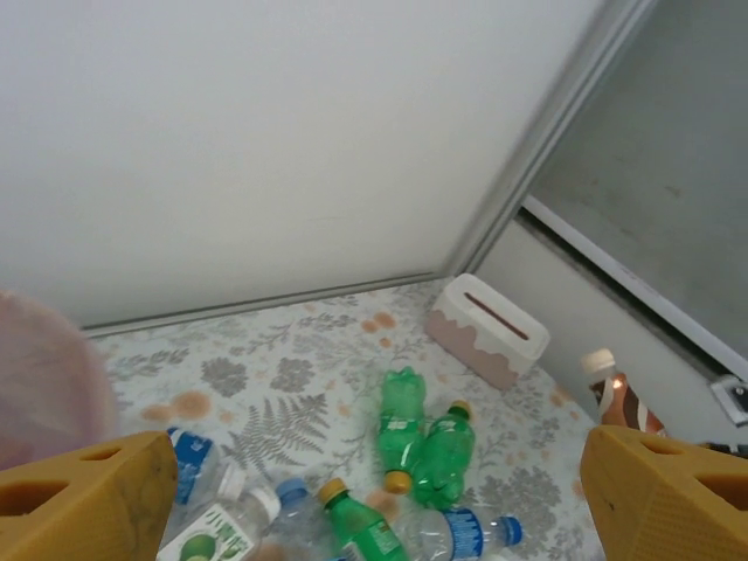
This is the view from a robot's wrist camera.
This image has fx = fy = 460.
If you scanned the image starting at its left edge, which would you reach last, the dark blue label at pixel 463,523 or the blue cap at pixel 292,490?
the dark blue label
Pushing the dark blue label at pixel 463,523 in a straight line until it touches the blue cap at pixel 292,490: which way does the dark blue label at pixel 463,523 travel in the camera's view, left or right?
left
